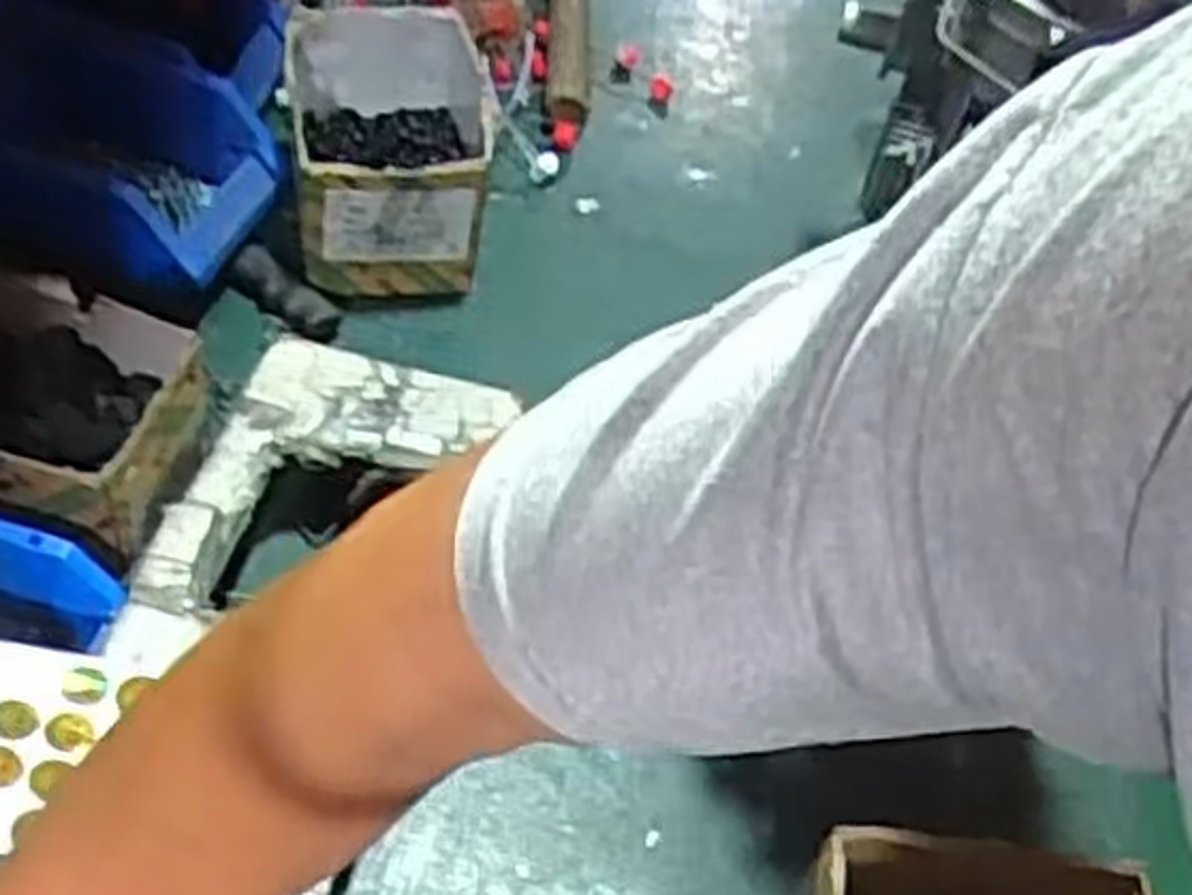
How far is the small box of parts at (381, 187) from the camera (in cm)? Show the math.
Opposite edges: (390, 5), (390, 302)
Real size ≈ 18.0 cm
Size in pixels = 302 - 5 = 297 px
Focal length ≈ 1460 px
Depth = focal length * real size / size in pixels = 1460 * 18.0 / 297 = 88.5 cm
